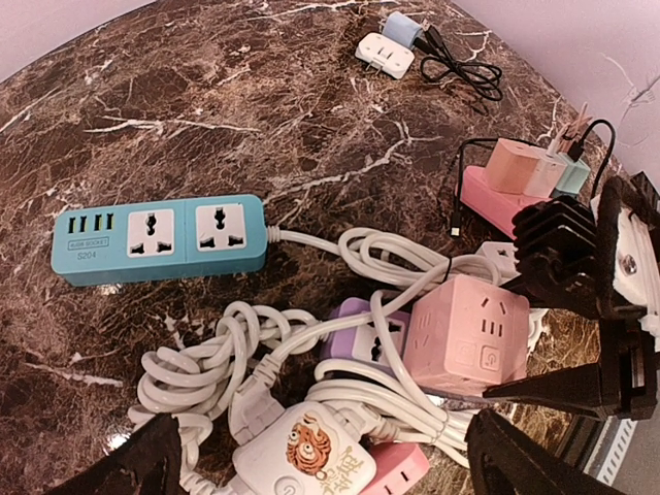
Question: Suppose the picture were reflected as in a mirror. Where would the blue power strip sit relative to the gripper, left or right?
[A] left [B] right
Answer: B

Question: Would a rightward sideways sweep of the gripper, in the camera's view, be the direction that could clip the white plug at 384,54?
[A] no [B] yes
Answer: B

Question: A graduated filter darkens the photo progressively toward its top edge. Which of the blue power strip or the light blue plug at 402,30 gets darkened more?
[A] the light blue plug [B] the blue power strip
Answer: A

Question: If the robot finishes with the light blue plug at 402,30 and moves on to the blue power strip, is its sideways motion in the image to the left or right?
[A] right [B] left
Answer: B

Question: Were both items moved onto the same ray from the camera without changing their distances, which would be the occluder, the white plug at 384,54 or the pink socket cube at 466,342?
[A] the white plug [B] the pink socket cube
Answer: B

